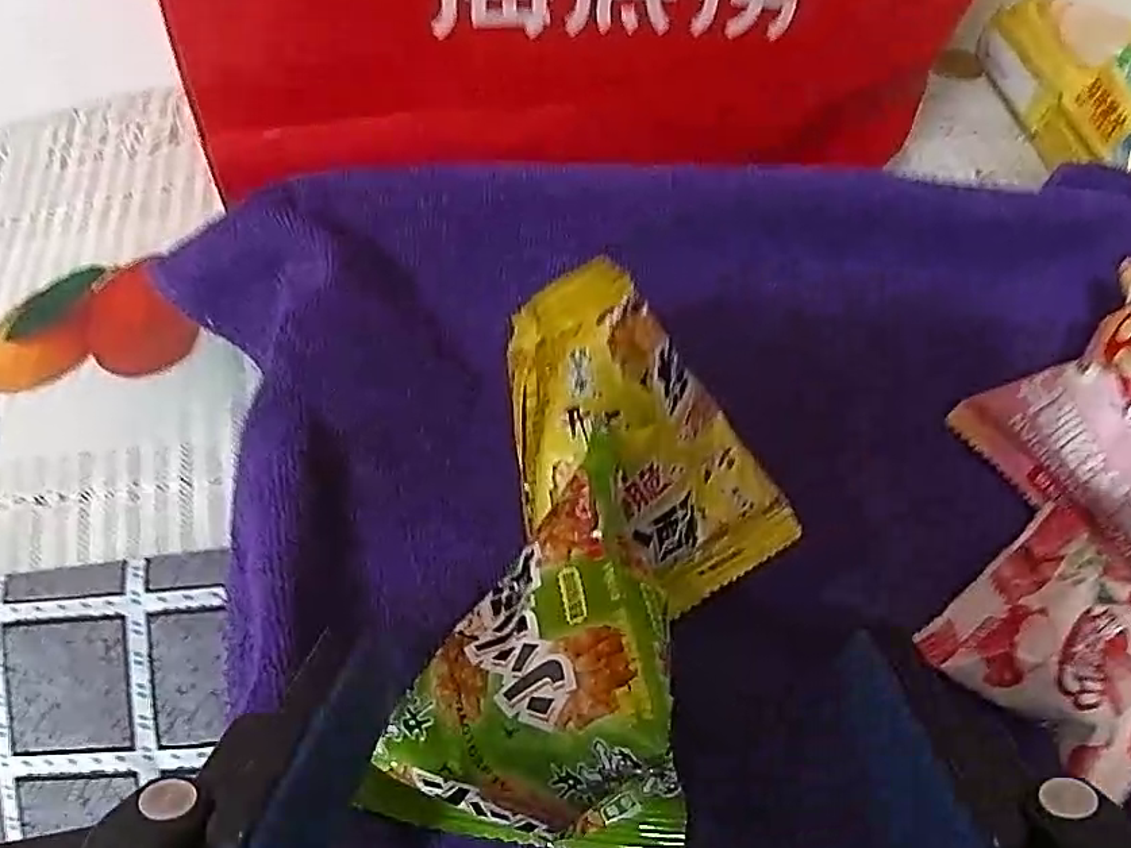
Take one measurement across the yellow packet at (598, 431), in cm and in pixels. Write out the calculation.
True span ≈ 8.1 cm
Opposite edges: (516, 313), (712, 593)
Apparent span = sqrt((712 - 516)^2 + (593 - 313)^2) = 342 px
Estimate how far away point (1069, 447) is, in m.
0.213
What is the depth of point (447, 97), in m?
0.207
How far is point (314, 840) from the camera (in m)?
0.082
